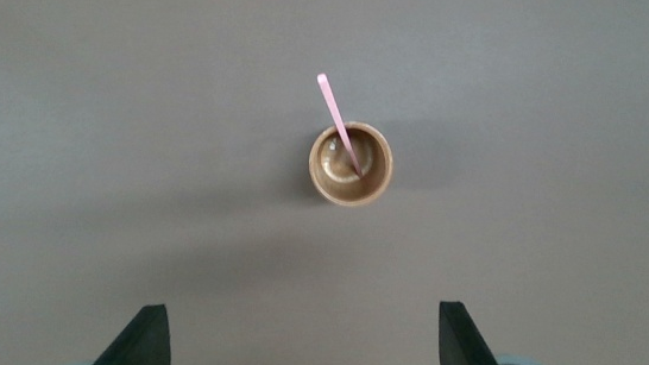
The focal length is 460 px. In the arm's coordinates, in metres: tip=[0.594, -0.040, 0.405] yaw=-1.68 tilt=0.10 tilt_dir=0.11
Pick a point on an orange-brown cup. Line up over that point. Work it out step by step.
Orange-brown cup: pixel (340, 170)
Spot straight below the gripper: (327, 198)
Error right in the image ≈ 0.013 m
Error up in the image ≈ 0.019 m
Image right, in the arm's axes = (cos(yaw), sin(yaw)) = (cos(-1.68), sin(-1.68)) = (-0.109, -0.994)
Image up, in the arm's axes = (-sin(yaw), cos(yaw)) = (0.994, -0.109)
Move = error right × image right + error up × image up = 0.013 × (-0.109, -0.994) + 0.019 × (0.994, -0.109) = (0.017, -0.015) m
New position = tip + move = (0.594, -0.040) + (0.017, -0.015) = (0.611, -0.055) m
Distance to move = √(0.017² + (-0.015)²) = 0.023 m
Lined up before moving (within 0.02 m)? 0.023 ≥ 0.02, so no
